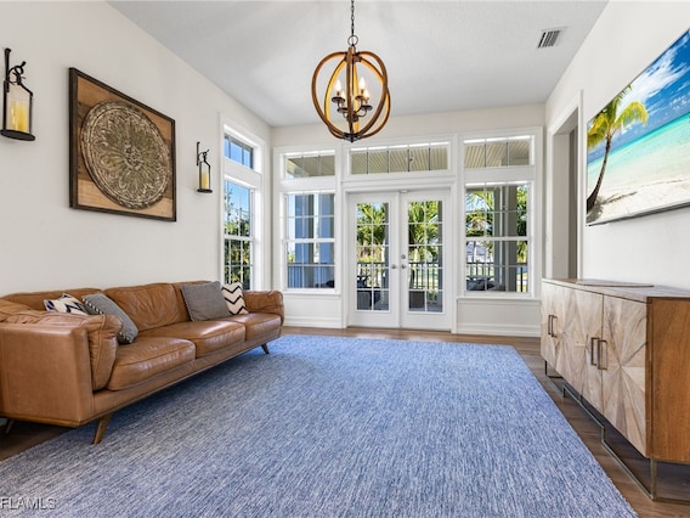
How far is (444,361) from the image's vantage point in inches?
142

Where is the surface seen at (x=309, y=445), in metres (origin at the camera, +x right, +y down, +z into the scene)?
(-0.19, 1.01, 2.01)

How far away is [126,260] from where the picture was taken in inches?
131

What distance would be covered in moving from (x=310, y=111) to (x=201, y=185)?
197 centimetres

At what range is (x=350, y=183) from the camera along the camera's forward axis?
5521 mm

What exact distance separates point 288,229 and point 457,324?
2.92m

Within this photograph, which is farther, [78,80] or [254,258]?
[254,258]

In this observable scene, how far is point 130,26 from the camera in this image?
3.35 metres

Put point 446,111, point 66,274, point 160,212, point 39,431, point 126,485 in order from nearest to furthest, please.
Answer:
point 126,485
point 39,431
point 66,274
point 160,212
point 446,111

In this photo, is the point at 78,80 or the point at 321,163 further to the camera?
the point at 321,163

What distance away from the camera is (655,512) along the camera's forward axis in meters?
1.44

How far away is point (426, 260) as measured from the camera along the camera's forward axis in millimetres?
5393

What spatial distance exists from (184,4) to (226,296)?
2.61 meters

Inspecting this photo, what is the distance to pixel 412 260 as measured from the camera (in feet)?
17.9

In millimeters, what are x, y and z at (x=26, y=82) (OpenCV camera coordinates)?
(-2110, -1173, 2553)

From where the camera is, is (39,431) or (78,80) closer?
(39,431)

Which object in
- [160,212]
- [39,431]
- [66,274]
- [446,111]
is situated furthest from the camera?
[446,111]

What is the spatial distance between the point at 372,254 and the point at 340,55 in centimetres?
334

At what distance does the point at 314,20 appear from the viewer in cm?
323

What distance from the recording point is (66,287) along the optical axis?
9.13 ft

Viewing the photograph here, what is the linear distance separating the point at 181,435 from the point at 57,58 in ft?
9.05

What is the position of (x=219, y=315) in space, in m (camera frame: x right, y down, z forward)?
(-1.23, 0.56, 3.71)

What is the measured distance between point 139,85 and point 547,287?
4023 mm
